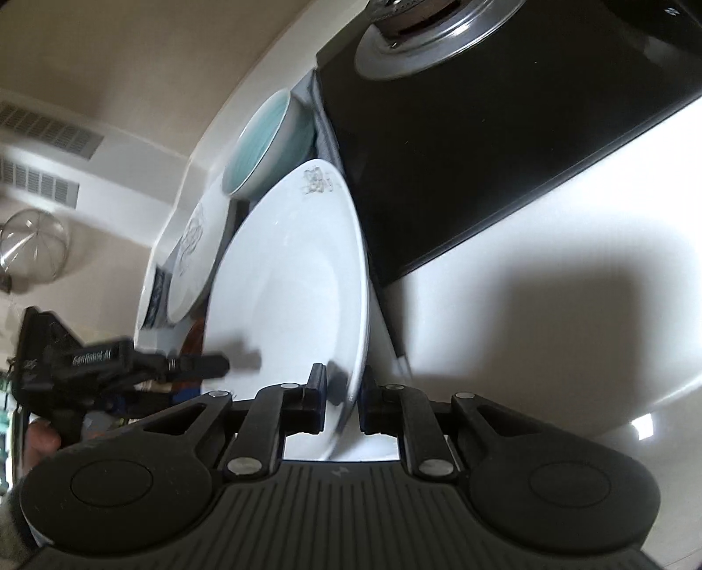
Between the point at (178, 275) and the white counter seen at (549, 307), the one more in the foreground is the white counter seen at (549, 307).
Between the point at (272, 431) and the point at (550, 358), the one more in the foreground is the point at (272, 431).
Between the point at (89, 321) and the point at (407, 176), the one more in the foreground is the point at (407, 176).
Between the point at (491, 255) and the point at (345, 76), the one more in the foreground is the point at (491, 255).
The point at (272, 431) and the white counter seen at (549, 307) sit about 10.7 cm from each other.
